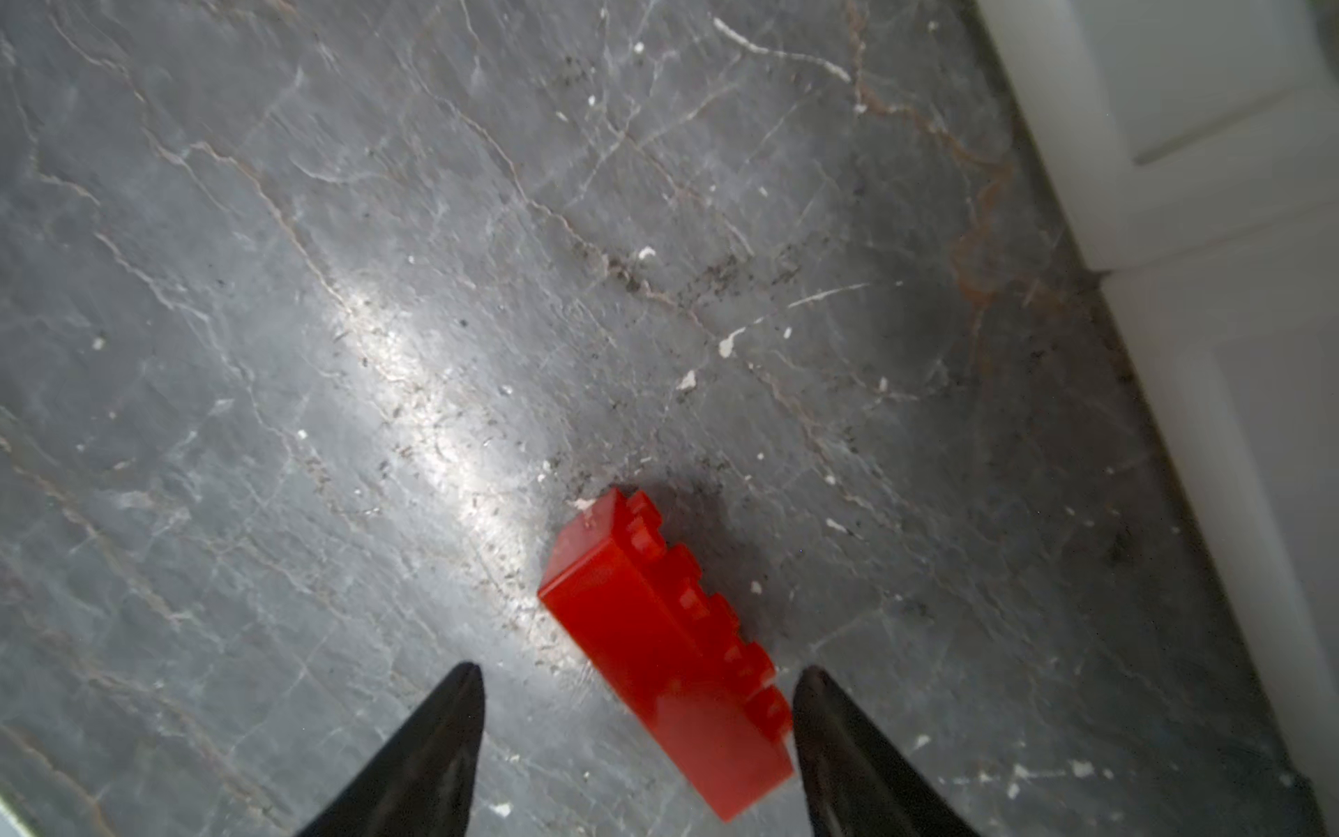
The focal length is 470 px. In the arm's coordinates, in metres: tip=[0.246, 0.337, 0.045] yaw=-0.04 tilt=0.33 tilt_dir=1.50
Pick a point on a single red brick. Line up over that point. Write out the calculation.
Single red brick: pixel (667, 653)
Where the gripper would land: (652, 687)
Offset right in the picture ≈ 0.003 m
Offset up in the picture ≈ 0.007 m
Picture right, in the arm's axes = (cos(yaw), sin(yaw)) = (cos(-0.04), sin(-0.04)) = (0.999, -0.040)
Picture up, in the arm's axes = (-sin(yaw), cos(yaw)) = (0.040, 0.999)
Move = offset right * picture right + offset up * picture up = 0.003 * (0.999, -0.040) + 0.007 * (0.040, 0.999) = (0.003, 0.007) m
New position = tip + move = (0.246, 0.337) + (0.003, 0.007) = (0.249, 0.344) m
Length of the move = sqrt(0.003^2 + 0.007^2) = 0.008 m
Lined up already (within 0.02 m)? 0.008 < 0.02, so yes
